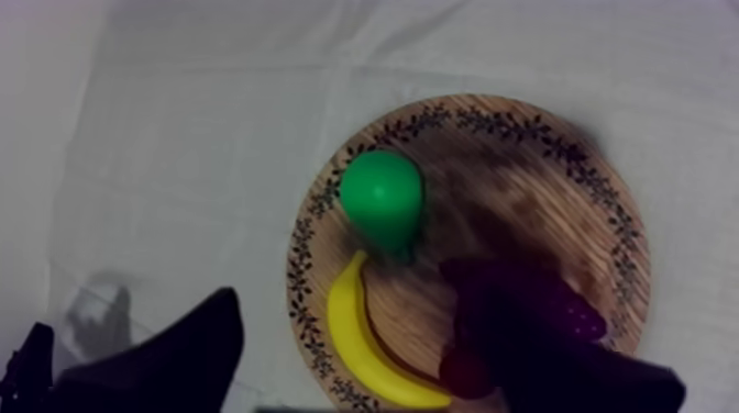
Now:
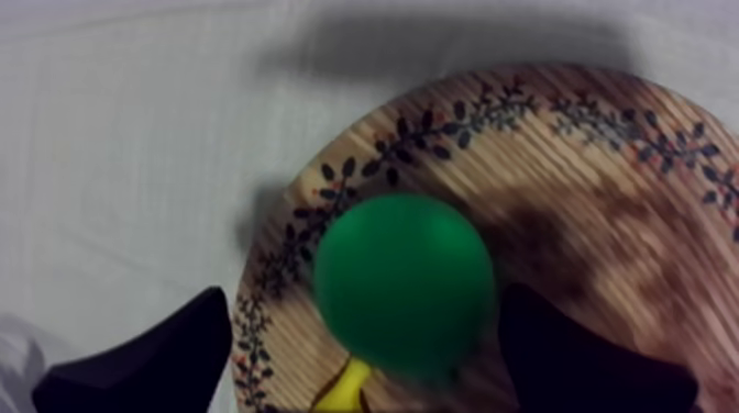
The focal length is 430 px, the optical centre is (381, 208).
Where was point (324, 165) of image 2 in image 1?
[349, 147]
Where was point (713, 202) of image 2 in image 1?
[550, 156]
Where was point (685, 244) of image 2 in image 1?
[536, 180]
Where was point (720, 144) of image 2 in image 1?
[552, 125]
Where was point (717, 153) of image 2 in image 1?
[550, 130]
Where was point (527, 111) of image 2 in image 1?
[445, 117]
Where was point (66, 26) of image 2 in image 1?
[186, 69]
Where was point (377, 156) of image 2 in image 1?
[374, 142]
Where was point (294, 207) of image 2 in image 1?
[332, 169]
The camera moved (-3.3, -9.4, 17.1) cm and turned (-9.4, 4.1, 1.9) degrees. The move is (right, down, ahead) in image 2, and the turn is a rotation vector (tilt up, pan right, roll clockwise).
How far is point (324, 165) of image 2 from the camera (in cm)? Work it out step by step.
Same point in image 1: (349, 147)
Lens distortion: small
With the camera's turn undone = (349, 147) rotated by (9.4, -4.1, -1.9) degrees = (313, 73)
Parallax in y = 73 - 165 = -92 px
Pixels from centre = 73 - 208 = -135 px
Depth = (focal length * move down - pixels from centre * move ahead) / parallax = (430 * (-9.4) - (-135) * 17.1) / (-92) = (-4042 - (-2308.5)) / (-92) = -1733.5 / (-92) = 18.8 cm
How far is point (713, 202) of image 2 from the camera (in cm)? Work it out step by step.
Same point in image 1: (550, 156)
Lens distortion: too large to triangulate
Depth by eye ~ 13.9 cm
